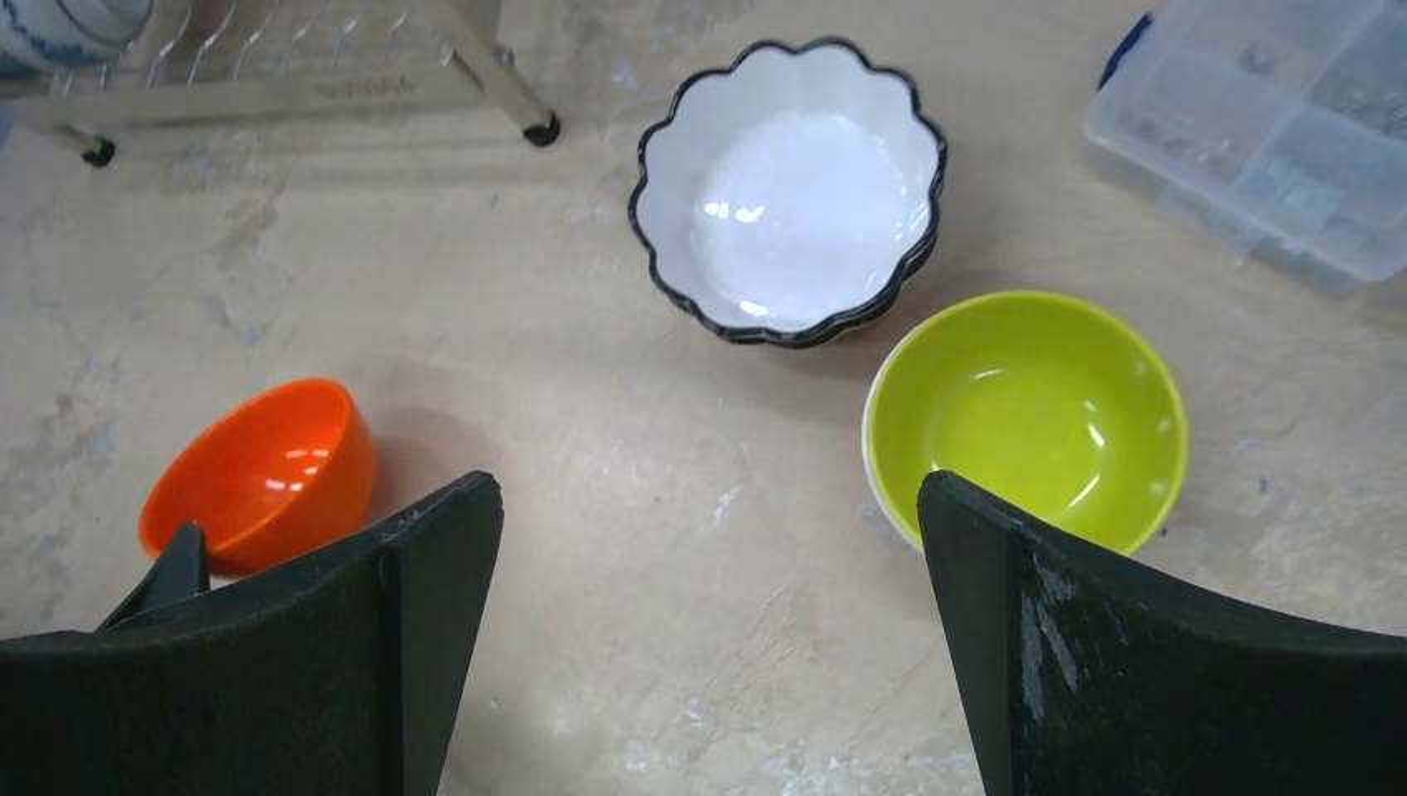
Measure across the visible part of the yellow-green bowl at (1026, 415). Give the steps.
Physical size ~ 11.5 cm
Edges: (864, 417), (1187, 425)
Size in pixels = sqrt((1187 - 864)**2 + (425 - 417)**2) = 323 px
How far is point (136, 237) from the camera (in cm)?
51.9
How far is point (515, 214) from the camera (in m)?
0.433
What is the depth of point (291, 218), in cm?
48.2
